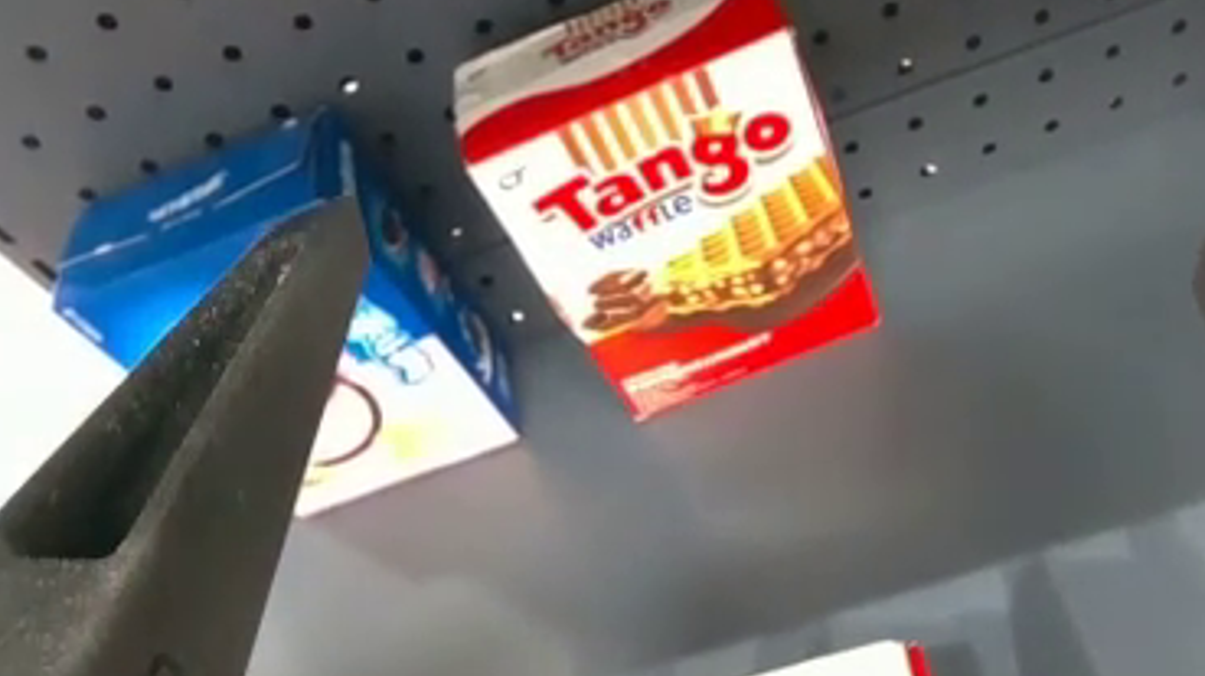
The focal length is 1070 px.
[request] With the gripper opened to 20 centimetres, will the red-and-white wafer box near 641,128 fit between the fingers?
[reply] yep
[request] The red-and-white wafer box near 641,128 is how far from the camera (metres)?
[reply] Roughly 0.315 metres.
